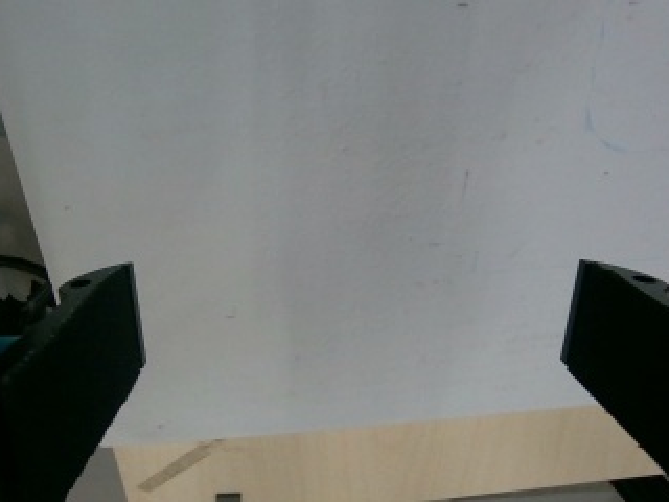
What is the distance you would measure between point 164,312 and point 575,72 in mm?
266

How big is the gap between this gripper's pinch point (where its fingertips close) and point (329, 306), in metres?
0.173

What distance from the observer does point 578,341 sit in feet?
0.325

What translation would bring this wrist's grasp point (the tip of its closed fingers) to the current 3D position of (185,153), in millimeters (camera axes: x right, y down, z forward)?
(-79, -57, 120)

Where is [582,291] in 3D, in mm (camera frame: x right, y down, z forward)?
(51, 8, 98)

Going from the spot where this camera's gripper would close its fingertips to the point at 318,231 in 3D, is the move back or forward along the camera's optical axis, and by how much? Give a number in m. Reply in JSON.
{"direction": "forward", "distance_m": 0.149}

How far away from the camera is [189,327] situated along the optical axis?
275 mm

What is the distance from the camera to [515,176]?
0.267 m

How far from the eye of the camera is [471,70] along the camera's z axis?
0.239 meters

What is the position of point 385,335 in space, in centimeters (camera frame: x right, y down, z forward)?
(3.3, 5.5, 29.9)

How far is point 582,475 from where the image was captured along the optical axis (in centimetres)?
42.0

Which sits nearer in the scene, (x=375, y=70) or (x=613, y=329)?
(x=613, y=329)

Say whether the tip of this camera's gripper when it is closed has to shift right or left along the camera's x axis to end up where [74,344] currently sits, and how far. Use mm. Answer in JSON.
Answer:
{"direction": "left", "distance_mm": 42}

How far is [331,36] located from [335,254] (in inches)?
4.60

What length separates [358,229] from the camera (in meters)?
0.265

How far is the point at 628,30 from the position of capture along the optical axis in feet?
0.800

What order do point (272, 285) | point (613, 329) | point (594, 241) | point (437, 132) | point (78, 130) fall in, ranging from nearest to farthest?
point (613, 329)
point (78, 130)
point (437, 132)
point (272, 285)
point (594, 241)

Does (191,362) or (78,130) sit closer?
(78,130)

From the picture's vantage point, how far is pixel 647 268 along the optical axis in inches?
12.14

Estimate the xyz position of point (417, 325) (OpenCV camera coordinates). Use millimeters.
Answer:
(53, 48, 299)

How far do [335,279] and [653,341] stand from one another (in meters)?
0.203

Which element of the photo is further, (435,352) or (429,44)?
(435,352)

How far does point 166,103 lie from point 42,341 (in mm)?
186

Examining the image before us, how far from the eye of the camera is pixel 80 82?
0.694 ft

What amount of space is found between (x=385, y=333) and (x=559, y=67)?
180 mm

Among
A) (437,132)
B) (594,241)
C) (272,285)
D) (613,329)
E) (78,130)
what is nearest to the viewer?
(613,329)

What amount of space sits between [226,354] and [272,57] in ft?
0.585
